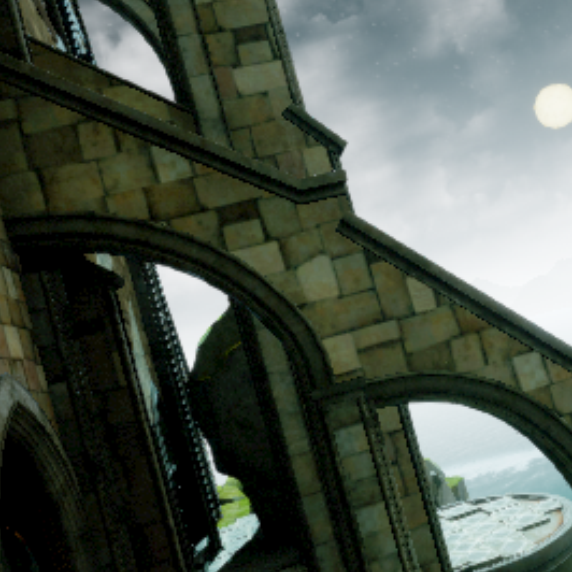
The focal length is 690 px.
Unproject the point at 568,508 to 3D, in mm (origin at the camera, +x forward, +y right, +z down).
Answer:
(15782, 6892, 5419)

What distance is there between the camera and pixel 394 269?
9846mm

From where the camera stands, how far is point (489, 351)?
9779mm

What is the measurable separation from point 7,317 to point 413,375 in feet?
17.3

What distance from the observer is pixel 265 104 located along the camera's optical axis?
47.3ft

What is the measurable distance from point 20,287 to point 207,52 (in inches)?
279

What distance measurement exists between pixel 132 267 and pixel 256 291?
44.0 feet

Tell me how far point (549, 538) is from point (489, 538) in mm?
1602

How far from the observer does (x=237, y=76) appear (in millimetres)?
14465

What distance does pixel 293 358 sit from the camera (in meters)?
9.69

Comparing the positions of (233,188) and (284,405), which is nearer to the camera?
(233,188)

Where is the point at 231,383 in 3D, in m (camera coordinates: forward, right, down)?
(20.40, -1.50, 2.90)

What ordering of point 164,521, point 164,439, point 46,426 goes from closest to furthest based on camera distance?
point 46,426, point 164,521, point 164,439

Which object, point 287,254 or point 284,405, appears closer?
point 287,254

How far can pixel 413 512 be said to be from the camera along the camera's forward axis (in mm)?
13547

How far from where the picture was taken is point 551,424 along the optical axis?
974 cm

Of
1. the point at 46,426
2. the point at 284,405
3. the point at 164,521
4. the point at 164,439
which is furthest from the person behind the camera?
the point at 164,439

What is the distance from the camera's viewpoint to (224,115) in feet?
46.8

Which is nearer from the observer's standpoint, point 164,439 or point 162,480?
point 162,480

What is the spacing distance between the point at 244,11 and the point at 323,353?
8426 mm

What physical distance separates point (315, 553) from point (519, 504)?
6926 mm

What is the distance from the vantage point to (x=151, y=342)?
2209 centimetres

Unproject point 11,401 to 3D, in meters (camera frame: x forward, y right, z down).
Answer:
(7.60, -2.82, 1.23)
